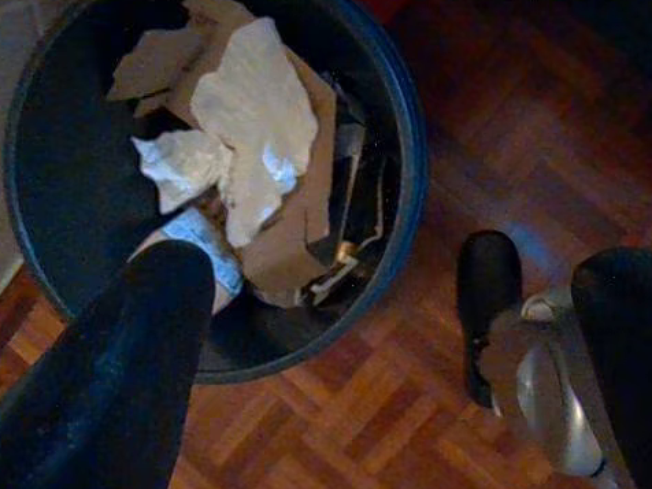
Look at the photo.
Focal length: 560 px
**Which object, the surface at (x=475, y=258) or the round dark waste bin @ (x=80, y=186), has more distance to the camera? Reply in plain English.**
The surface at (x=475, y=258) is the more distant one.

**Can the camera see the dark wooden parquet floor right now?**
Yes.

